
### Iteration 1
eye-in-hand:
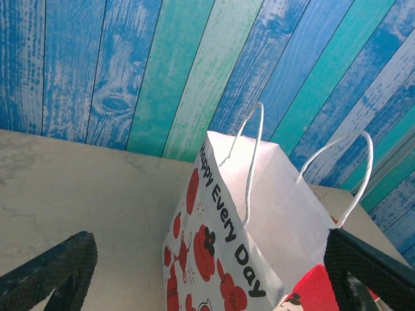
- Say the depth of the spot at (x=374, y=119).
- 0.756 m

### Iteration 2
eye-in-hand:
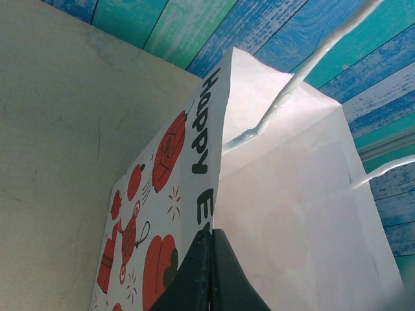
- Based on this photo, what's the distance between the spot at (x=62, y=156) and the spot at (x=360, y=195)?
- 0.324 m
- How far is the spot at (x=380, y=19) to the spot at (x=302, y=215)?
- 0.441 m

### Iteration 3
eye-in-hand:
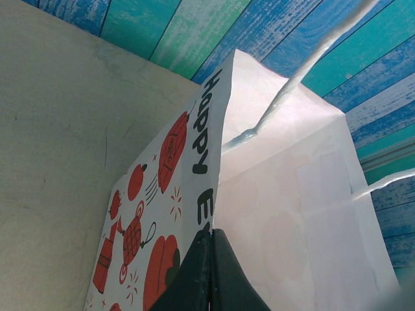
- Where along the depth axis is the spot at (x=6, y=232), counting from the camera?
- 0.260 m
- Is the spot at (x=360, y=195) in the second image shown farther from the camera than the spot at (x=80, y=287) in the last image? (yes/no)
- No
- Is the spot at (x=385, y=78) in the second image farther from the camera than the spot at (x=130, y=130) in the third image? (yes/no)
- Yes
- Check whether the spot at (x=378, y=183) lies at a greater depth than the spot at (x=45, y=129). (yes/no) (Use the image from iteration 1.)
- Yes
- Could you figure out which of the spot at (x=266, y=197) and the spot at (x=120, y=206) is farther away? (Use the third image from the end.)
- The spot at (x=120, y=206)
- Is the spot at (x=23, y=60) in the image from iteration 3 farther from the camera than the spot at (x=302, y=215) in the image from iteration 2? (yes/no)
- Yes
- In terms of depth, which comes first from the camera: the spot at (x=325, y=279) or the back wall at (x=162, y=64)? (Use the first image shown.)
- The spot at (x=325, y=279)
